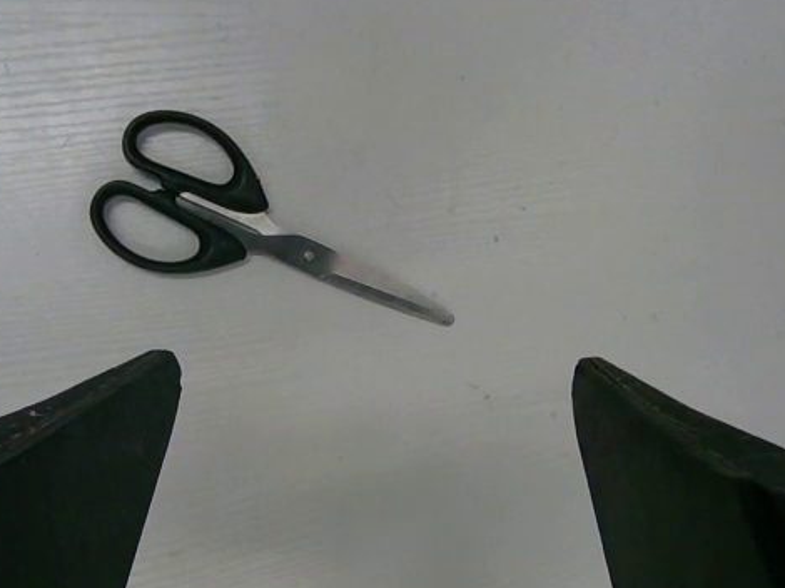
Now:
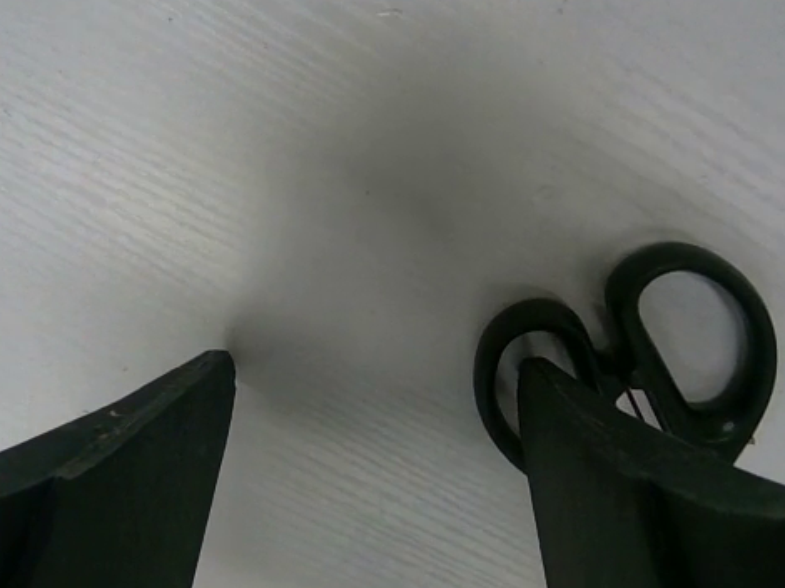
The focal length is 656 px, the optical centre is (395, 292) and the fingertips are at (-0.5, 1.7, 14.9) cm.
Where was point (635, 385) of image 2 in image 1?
[181, 192]
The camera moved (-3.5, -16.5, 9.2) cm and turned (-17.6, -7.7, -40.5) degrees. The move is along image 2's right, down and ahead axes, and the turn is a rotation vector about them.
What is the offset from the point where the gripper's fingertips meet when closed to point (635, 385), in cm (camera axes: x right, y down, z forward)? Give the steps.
Same point in image 1: (181, 192)
Lens distortion: small
With the camera's turn undone = (181, 192) rotated by (17.6, 7.7, 40.5) degrees = (448, -111)
Disparity in y = -111 - 385 = -496 px
Pixels from centre = -111 - 292 = -403 px
Depth = (focal length × move down - pixels from centre × move ahead) / disparity = (656 × (-16.5) - (-403) × 9.2) / (-496) = (-10824 - (-3707.6)) / (-496) = -7116.4 / (-496) = 14.3 cm
Right of the camera = (x - centre x) × depth / focal length = (635 - 395) × 14.3 / 656 = 5.2 cm
Down from the camera = (y - centre y) × depth / focal length = (385 - 292) × 14.3 / 656 = 2.0 cm
From the fingertips = (right, down, depth) - fingertips = (5.2, 2.0, 14.3) - (-0.5, 1.7, 14.9) = (5.7, 0.3, -0.6) cm
Between the fingers? no
